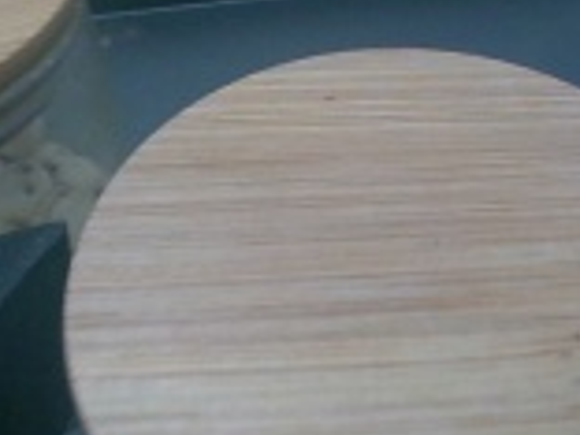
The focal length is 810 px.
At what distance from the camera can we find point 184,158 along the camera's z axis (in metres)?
0.073

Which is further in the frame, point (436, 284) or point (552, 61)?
point (552, 61)

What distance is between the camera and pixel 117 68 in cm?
22.4

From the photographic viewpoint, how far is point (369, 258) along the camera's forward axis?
0.214ft

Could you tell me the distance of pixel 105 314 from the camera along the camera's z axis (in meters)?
0.063

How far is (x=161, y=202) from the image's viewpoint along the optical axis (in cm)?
7.0

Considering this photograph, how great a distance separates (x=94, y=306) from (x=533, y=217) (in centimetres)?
3.6

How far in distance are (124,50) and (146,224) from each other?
0.560 feet

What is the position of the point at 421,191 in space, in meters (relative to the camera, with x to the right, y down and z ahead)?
(0.012, -0.002, 0.070)

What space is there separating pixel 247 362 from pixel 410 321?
0.042 ft

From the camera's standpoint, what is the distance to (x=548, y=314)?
0.201 feet

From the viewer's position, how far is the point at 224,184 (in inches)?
2.79

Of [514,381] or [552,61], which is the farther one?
[552,61]

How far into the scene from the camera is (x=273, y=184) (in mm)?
71

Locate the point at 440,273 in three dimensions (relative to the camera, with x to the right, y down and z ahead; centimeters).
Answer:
(1.2, 0.4, 6.4)

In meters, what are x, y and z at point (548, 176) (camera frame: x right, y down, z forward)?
(0.023, -0.004, 0.070)

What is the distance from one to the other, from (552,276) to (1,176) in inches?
2.79

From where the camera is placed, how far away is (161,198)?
0.229ft

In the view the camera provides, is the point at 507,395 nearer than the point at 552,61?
Yes

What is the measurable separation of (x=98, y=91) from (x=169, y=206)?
5.6cm
